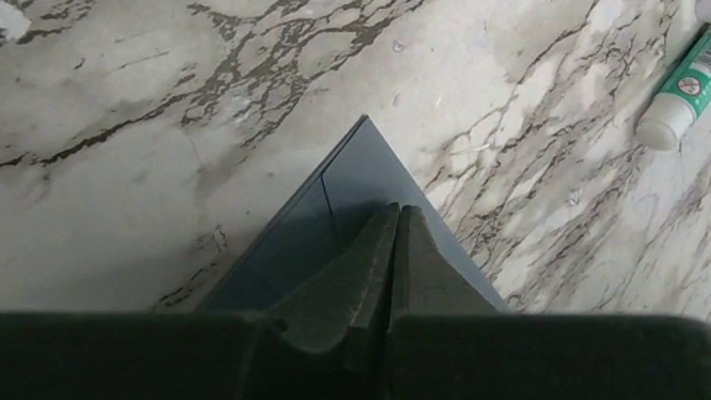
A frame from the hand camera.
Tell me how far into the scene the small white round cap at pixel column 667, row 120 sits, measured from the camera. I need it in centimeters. 23.3 cm.
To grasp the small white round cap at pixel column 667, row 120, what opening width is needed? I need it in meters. About 0.017 m across.
